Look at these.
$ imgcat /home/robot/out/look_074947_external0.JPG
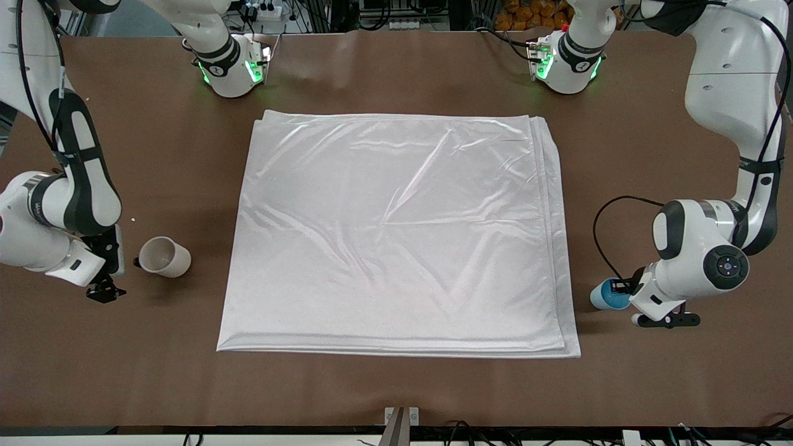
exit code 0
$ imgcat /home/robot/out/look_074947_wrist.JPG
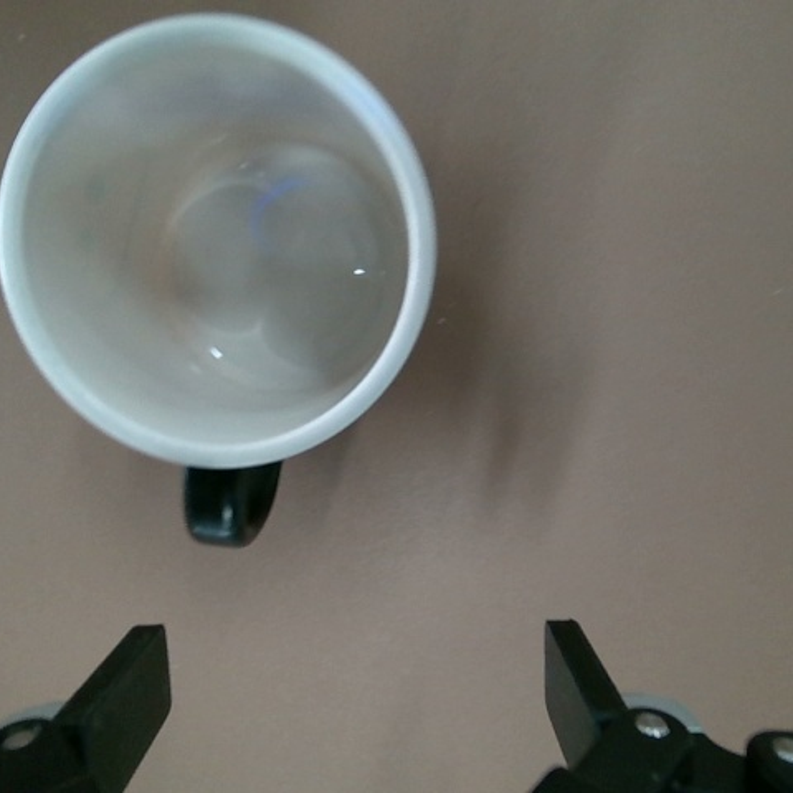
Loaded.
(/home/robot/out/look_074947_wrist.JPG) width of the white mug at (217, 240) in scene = 4.1 inches.
